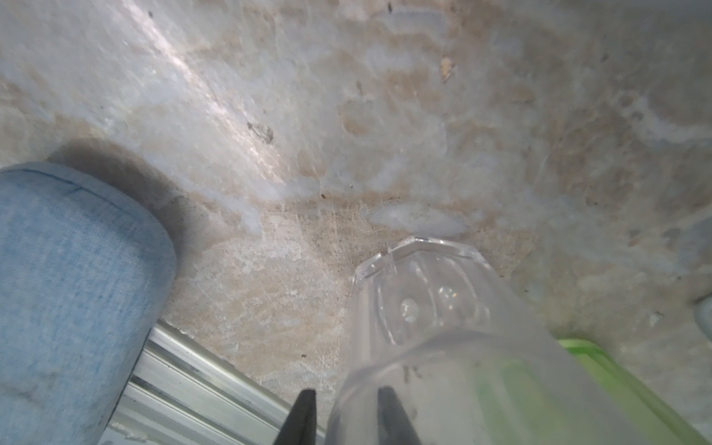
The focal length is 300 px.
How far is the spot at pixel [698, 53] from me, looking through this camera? Its depth is about 3.7 inches.
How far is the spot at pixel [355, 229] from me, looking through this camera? Its depth is about 4.6 inches.
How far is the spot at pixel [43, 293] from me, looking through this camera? Its depth is about 3.4 inches.
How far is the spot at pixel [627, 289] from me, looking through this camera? Its depth is about 5.3 inches.
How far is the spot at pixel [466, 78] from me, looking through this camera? Its depth is about 3.7 inches.
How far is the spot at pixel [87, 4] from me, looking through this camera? Its depth is about 3.2 inches.
